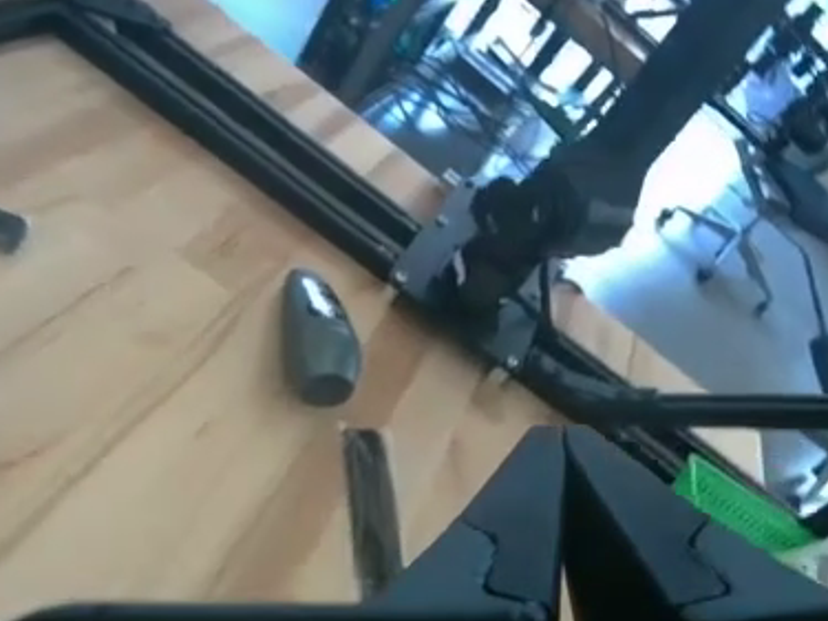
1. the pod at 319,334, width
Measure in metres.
~0.048 m
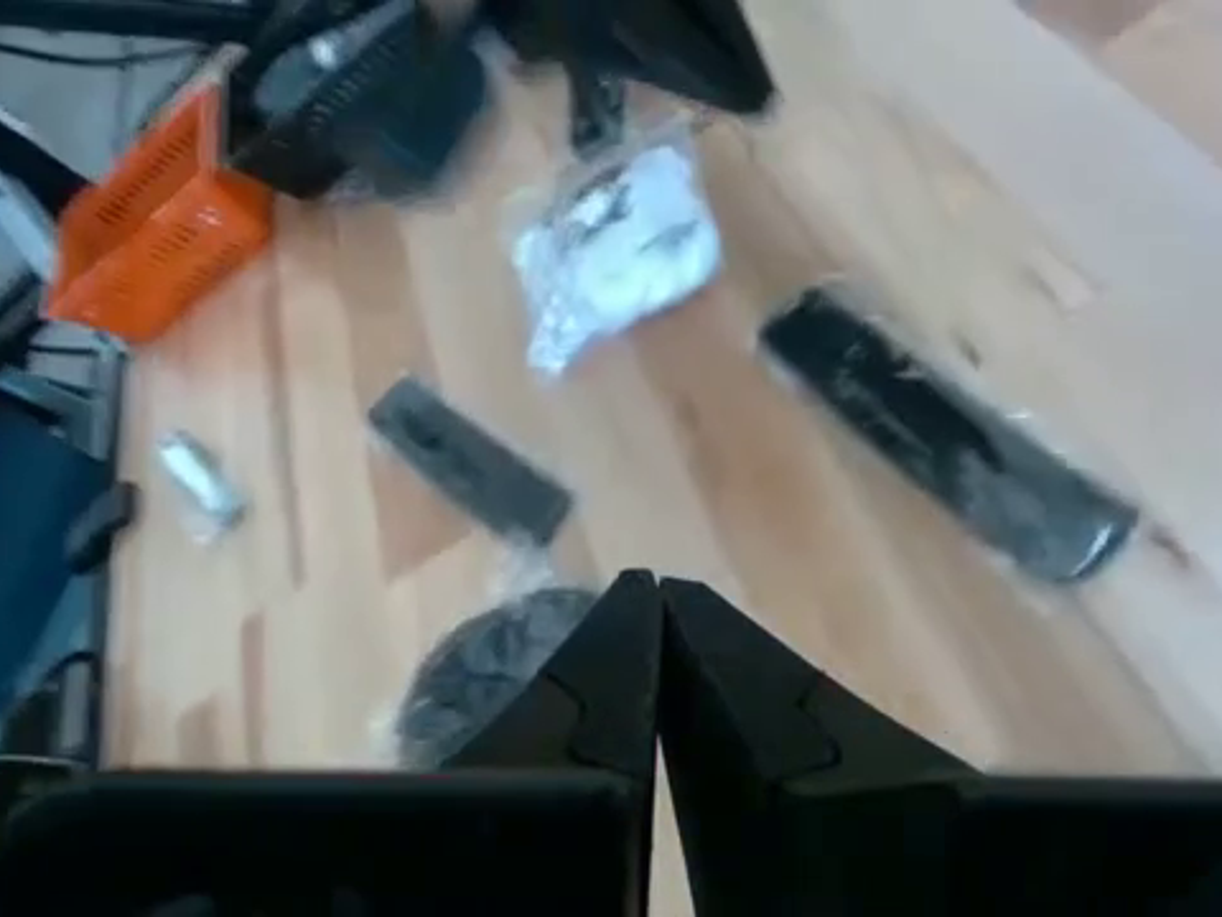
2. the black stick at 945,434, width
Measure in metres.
~0.030 m
